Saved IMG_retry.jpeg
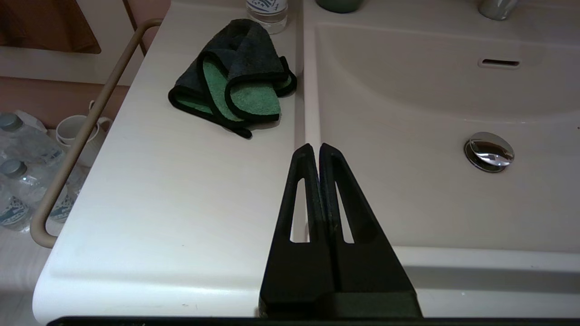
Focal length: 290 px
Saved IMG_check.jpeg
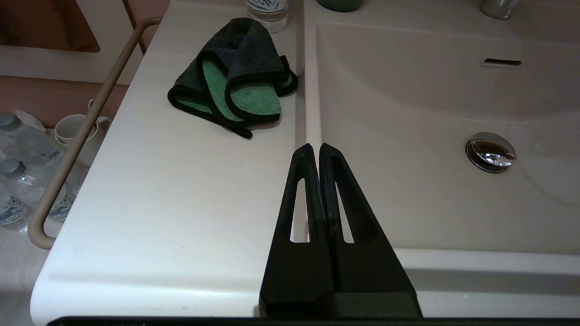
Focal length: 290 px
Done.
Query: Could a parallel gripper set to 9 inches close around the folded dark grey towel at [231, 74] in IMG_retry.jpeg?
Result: yes
